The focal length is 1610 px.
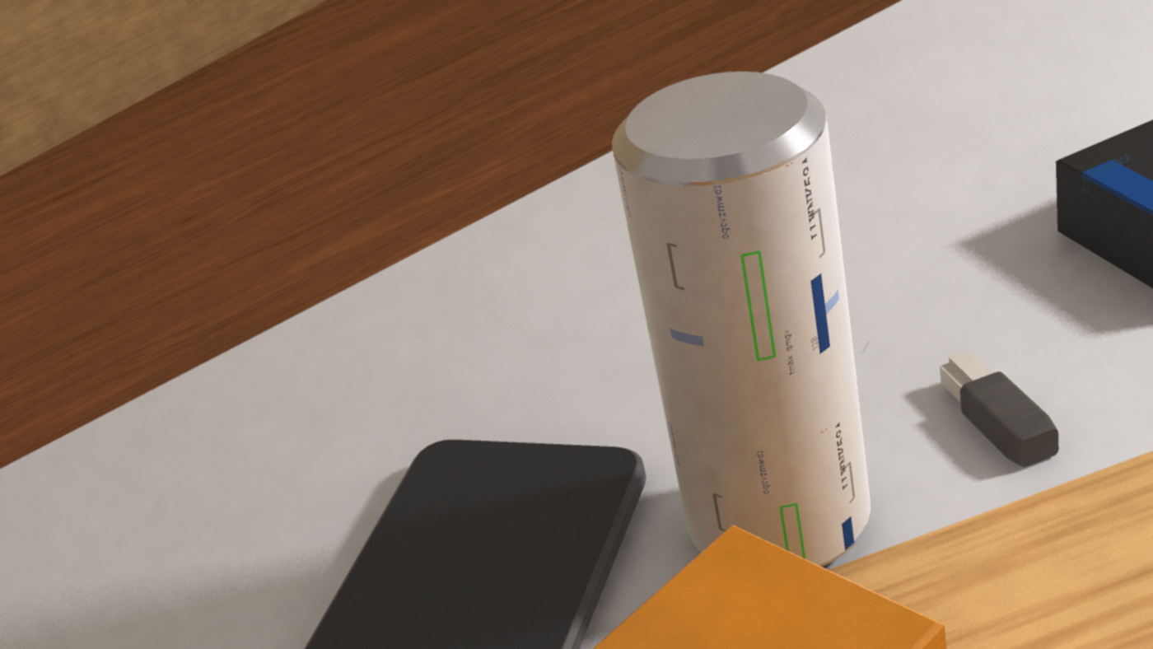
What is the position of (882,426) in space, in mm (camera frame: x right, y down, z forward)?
(95, 31, 498)

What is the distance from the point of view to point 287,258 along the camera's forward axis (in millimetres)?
2365

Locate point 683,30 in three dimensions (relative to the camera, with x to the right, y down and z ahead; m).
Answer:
(0.185, -0.506, 2.770)

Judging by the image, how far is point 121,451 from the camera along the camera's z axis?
22.23 inches

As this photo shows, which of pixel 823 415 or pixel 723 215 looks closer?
pixel 723 215

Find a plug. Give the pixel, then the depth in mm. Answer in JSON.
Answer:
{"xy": [1001, 410], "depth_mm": 474}

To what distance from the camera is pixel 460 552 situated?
47.1cm

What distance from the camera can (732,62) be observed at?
2631 mm

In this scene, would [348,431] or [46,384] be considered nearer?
[348,431]

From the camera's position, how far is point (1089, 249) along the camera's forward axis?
1.816 ft

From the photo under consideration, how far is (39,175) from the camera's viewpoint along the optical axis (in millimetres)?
2778

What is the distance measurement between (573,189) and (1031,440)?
254mm

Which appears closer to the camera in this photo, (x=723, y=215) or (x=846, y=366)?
(x=723, y=215)

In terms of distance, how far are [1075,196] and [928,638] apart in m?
0.246

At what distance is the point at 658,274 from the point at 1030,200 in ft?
0.791

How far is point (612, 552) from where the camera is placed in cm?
46.3

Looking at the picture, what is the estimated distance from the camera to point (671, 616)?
37.1cm

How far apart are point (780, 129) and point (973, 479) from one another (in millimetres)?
144
